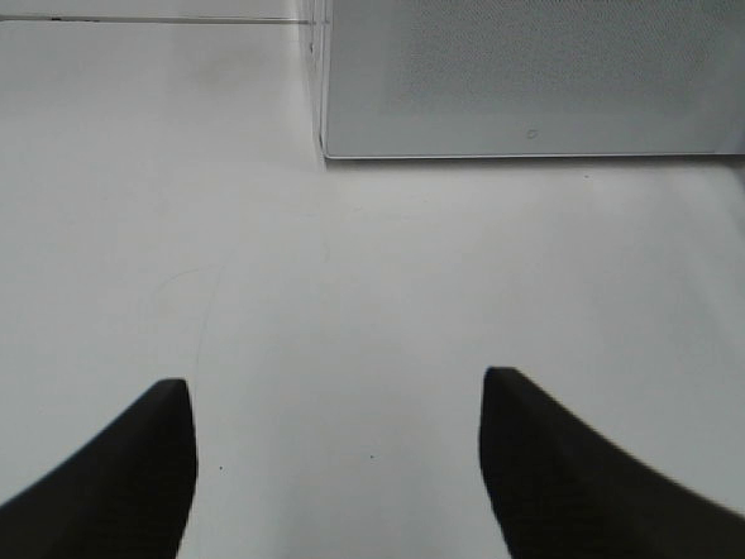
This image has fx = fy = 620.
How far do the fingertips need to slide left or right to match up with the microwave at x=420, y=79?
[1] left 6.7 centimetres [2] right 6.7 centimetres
2
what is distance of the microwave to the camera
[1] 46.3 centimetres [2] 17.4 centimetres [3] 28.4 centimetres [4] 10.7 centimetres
1
